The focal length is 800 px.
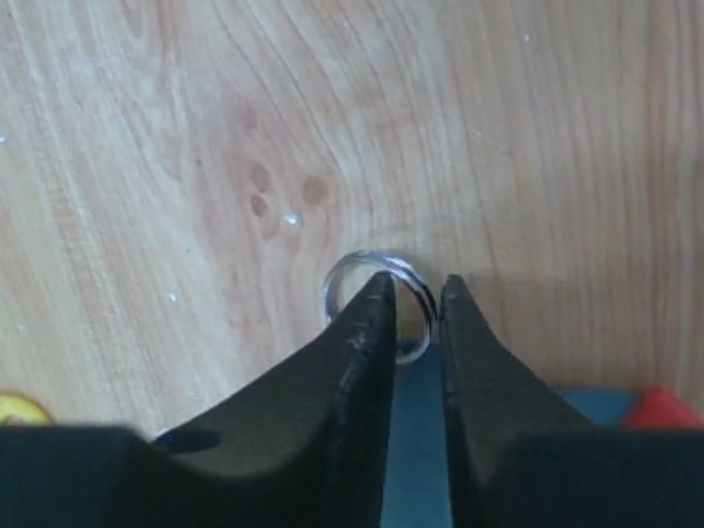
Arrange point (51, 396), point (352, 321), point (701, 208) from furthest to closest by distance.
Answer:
1. point (51, 396)
2. point (701, 208)
3. point (352, 321)

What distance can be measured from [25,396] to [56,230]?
0.113ft

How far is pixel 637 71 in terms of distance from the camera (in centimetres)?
14.4

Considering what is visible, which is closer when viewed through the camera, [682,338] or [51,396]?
[682,338]

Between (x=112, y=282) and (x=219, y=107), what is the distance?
0.041 m

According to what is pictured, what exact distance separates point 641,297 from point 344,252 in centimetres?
5.8

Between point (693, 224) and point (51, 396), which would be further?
point (51, 396)

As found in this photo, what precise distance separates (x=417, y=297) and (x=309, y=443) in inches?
3.30

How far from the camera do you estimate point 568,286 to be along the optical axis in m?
0.153

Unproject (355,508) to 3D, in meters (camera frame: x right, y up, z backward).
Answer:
(0.001, -0.026, -0.088)

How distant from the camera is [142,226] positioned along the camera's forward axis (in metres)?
0.163

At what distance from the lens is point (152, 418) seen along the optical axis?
0.556ft

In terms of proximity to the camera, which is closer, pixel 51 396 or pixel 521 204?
pixel 521 204

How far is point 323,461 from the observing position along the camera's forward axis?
71mm

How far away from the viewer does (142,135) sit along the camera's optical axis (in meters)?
0.160

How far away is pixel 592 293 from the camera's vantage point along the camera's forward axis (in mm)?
152

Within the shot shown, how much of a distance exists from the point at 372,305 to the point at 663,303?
62mm

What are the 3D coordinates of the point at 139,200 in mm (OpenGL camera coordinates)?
(-41, 13, -162)

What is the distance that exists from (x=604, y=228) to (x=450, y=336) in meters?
0.055

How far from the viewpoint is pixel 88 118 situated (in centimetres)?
16.1

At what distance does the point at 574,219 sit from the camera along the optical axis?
0.493 ft

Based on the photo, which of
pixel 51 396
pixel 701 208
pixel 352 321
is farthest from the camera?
pixel 51 396

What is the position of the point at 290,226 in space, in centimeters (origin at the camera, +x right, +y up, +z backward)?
(-1.1, 0.8, -15.9)
